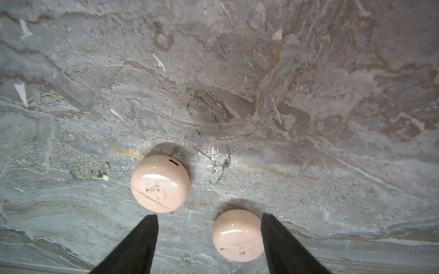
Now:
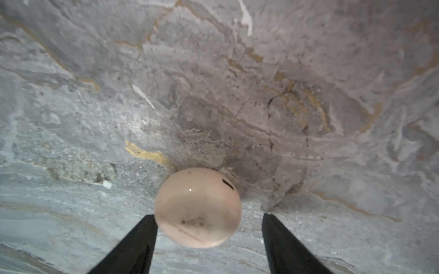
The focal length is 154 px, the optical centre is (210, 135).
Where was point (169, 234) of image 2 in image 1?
[140, 201]
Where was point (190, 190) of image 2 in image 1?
[148, 167]
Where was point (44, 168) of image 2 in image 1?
[67, 171]
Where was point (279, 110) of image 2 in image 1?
[195, 109]
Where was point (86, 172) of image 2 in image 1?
[92, 171]
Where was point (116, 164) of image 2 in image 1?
[109, 162]
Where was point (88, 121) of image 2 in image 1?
[89, 135]
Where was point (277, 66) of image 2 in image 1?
[184, 84]
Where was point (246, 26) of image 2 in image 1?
[161, 67]
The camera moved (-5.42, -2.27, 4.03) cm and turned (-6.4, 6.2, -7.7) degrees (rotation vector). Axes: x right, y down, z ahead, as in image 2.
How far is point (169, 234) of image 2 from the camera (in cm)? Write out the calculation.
Same point in image 1: (140, 201)
Lens distortion: small, but non-square pixels can throw off triangulation
Depth by eye ≈ 8.3 cm
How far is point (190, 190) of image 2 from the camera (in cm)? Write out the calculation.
Same point in image 1: (148, 167)
Lens distortion: small
With the camera's turn undone = (148, 167) rotated by (6.4, -6.2, 7.7) degrees = (126, 141)
Parallax in x = 126 - 190 = -64 px
Pixels from centre = 126 - 210 = -84 px
Depth = (focal length · move right - pixels from centre · move ahead) / parallax = (154 · (-5.42) - (-84) · 4.03) / (-64) = (-834.68 - (-338.52)) / (-64) = -496.16 / (-64) = 7.8 cm
